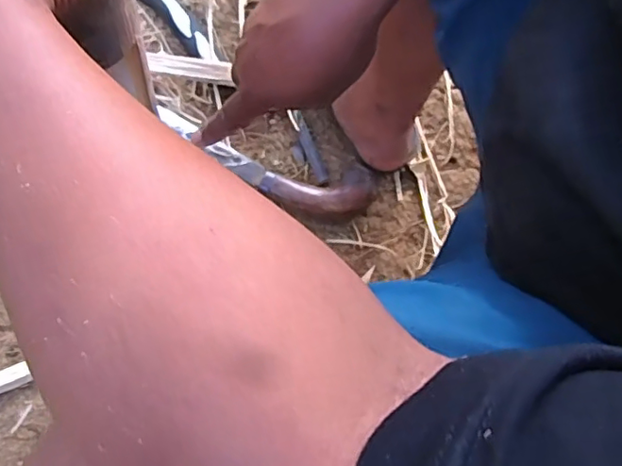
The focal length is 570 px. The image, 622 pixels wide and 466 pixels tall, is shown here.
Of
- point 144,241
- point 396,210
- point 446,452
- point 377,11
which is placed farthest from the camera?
point 396,210

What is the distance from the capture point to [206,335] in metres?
0.125

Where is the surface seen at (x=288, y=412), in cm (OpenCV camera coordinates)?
(-0.5, 3.7, 11.7)

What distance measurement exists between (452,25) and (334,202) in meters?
0.299

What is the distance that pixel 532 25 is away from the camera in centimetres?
26.5

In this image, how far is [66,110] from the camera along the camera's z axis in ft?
0.536

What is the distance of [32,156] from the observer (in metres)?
0.157

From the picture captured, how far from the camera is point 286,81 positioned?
1.198ft

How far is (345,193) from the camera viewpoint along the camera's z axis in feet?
2.305

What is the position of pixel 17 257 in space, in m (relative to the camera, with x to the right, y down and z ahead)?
(-0.083, 0.007, 0.150)

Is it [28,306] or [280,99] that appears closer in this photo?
[28,306]

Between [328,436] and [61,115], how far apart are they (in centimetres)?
11.9

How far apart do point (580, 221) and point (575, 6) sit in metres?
0.087

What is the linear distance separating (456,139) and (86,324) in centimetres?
70.0

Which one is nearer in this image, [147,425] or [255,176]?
[147,425]

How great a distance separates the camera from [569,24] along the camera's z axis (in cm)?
24.7

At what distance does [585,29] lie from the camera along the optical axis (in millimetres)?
239

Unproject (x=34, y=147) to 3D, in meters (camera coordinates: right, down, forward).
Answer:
(-0.082, -0.025, 0.158)

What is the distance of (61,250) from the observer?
5.57 inches

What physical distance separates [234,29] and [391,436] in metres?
0.756

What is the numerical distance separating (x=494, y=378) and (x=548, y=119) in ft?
0.488

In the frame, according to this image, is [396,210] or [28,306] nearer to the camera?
[28,306]

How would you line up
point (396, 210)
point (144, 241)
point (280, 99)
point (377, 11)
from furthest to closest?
1. point (396, 210)
2. point (280, 99)
3. point (377, 11)
4. point (144, 241)
